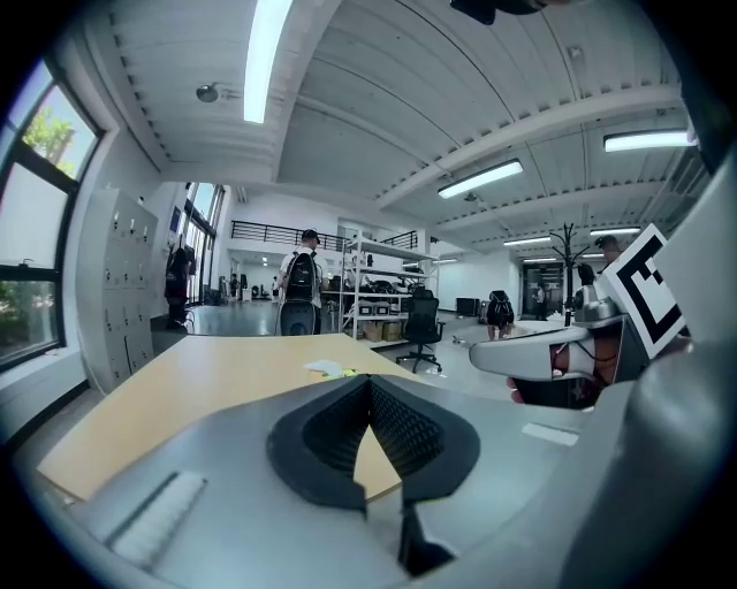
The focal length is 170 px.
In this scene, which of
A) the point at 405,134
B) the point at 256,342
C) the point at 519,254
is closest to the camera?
the point at 256,342

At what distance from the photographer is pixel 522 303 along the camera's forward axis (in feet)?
17.270

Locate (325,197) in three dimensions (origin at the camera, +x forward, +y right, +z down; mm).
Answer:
(2695, -738, -1643)

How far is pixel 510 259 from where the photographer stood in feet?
15.623

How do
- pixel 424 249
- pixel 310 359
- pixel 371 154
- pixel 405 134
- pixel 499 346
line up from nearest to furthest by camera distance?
pixel 499 346 < pixel 310 359 < pixel 405 134 < pixel 371 154 < pixel 424 249

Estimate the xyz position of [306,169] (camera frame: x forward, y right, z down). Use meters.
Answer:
(2.211, -0.929, -1.868)

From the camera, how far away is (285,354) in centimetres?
72.8

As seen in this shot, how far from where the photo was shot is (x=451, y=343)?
11.329 ft

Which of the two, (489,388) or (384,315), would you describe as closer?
(489,388)

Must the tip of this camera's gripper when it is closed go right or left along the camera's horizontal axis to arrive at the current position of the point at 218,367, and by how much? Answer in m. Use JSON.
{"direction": "left", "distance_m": 0.558}

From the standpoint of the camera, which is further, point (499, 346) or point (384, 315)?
point (384, 315)

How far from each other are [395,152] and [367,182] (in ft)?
2.655

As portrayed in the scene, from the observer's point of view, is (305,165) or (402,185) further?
(402,185)

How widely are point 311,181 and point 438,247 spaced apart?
467.0 cm

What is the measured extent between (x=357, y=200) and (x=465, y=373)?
337.4 centimetres

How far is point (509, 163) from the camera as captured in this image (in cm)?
132.6

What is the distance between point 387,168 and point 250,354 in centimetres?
272.9

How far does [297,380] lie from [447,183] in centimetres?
316.5

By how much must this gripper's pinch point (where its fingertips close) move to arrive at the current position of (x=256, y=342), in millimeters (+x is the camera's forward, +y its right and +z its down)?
(732, -626, 215)

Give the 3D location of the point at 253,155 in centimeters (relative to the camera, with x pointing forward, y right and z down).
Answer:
(175.3, -157.4, -189.5)

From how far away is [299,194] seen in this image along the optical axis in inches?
100.87

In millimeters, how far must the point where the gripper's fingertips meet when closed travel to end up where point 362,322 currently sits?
3040

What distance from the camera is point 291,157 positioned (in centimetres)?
190.4

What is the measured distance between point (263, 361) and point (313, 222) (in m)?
5.356

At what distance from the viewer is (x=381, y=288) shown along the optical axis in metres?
3.006

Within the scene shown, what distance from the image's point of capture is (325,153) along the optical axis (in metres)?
1.901

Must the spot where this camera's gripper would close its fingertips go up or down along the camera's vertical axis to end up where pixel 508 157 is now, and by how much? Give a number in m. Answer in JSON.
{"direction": "up", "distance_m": 1.804}
